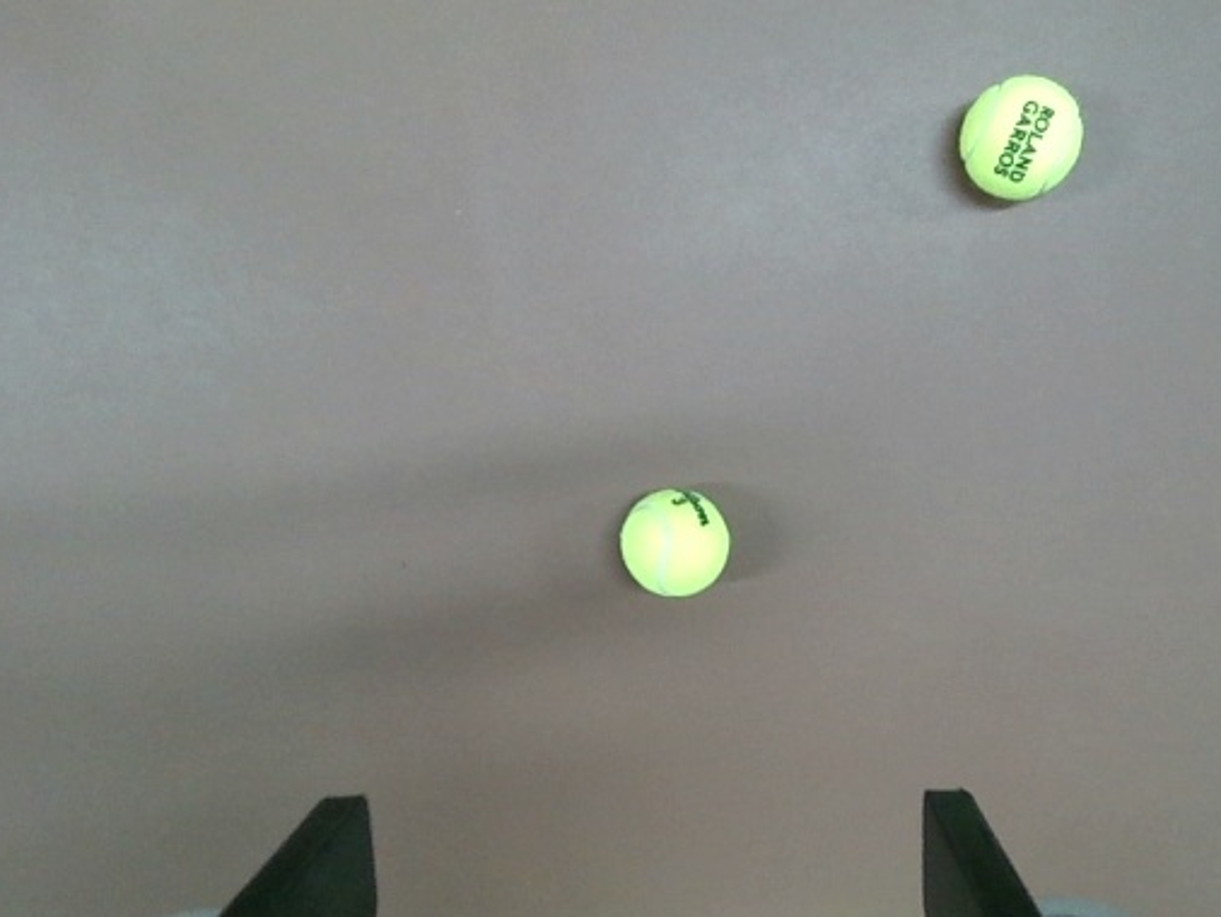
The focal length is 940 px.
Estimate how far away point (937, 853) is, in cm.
14.8
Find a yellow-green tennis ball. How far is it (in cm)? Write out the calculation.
Location: (1024, 131)
Edge pixels: (981, 97), (1063, 179)
Size in pixels = sqrt((1063 - 981)^2 + (179 - 97)^2) = 116 px
Actual size ≈ 6.6 cm
Distance = focal length * actual size / size in pixels = 940 * 6.6 / 116 = 53.5 cm
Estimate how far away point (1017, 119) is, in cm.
51.4
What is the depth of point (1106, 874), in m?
0.674
